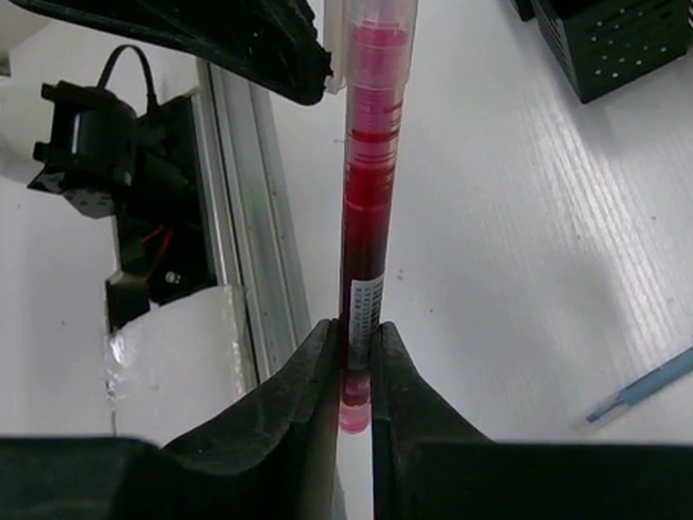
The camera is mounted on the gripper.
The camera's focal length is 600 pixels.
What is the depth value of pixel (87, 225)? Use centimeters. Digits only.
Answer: 62.9
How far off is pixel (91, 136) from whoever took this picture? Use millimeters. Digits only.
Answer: 450
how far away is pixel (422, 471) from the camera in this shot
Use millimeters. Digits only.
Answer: 33
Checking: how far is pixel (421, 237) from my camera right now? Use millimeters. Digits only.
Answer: 454
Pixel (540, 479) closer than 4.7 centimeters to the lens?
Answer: Yes.
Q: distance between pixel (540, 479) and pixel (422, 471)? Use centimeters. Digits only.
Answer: 0.6
